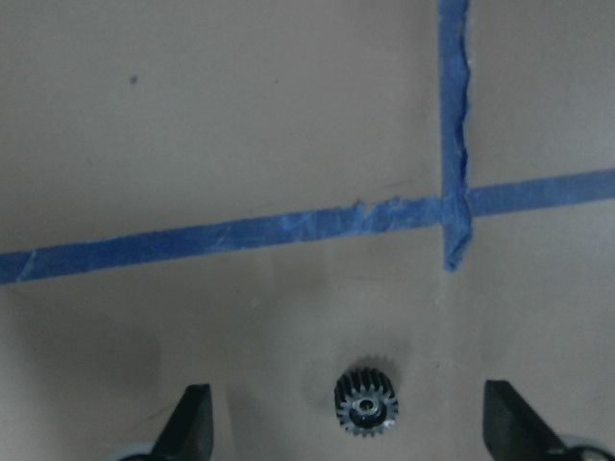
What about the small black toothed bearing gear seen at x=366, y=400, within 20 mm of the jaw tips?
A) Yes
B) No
A) Yes
